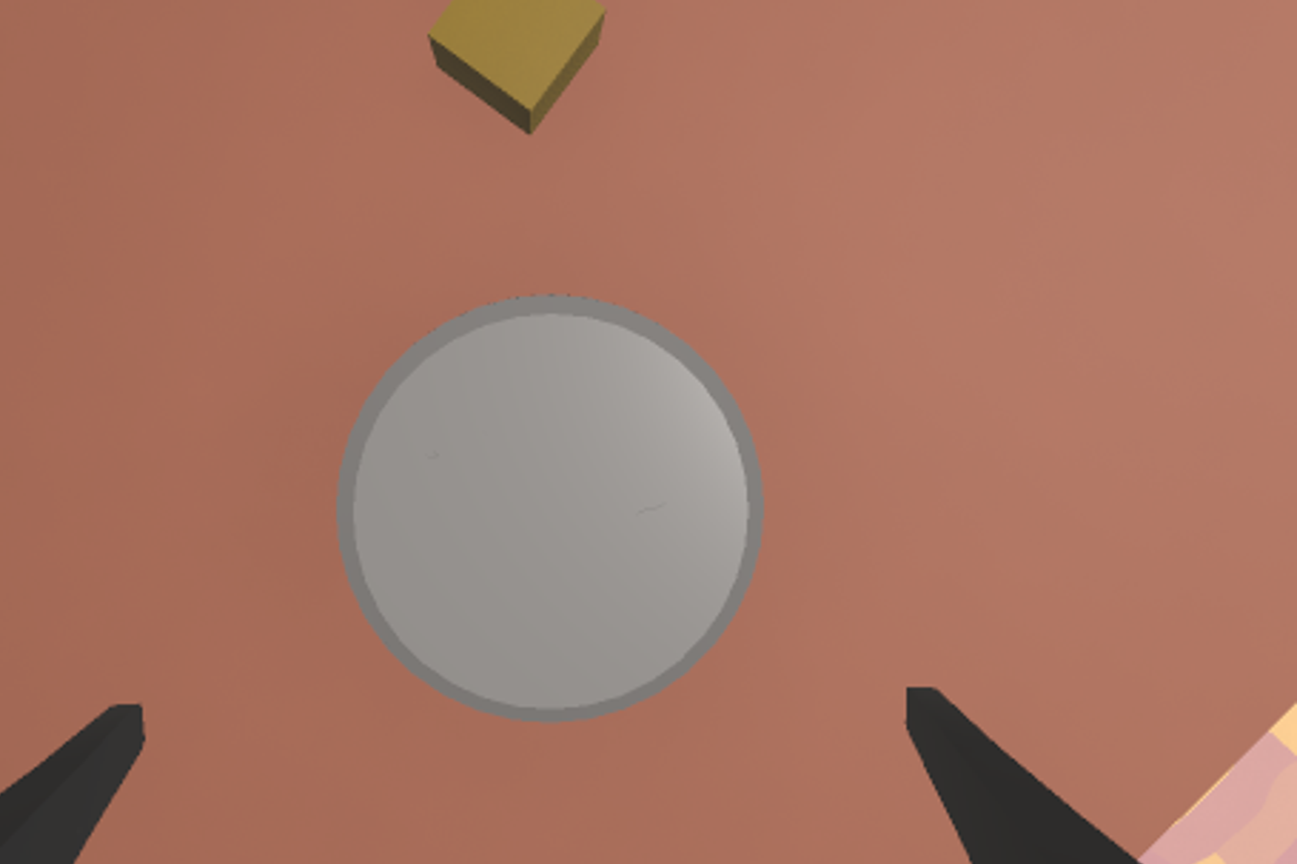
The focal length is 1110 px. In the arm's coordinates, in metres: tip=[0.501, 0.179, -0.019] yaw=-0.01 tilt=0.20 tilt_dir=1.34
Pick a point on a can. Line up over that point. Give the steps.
Can: at (548, 508)
Going straight down, the gripper lands at: (524, 583)
Gap right in the image ≈ 0.006 m
Gap up in the image ≈ 0.015 m
Image right, in the arm's axes = (cos(yaw), sin(yaw)) = (cos(-0.01), sin(-0.01)) = (1.000, -0.010)
Image up, in the arm's axes = (-sin(yaw), cos(yaw)) = (0.010, 1.000)
Move = gap right · image right + gap up · image up = 0.006 · (1.000, -0.010) + 0.015 · (0.010, 1.000) = (0.006, 0.015) m
Target = tip + move = (0.501, 0.179) + (0.006, 0.015) = (0.507, 0.194) m
Length of the move = √(0.006² + 0.015²) = 0.016 m
Lined up already (within 0.02 m)? 0.016 < 0.02, so yes
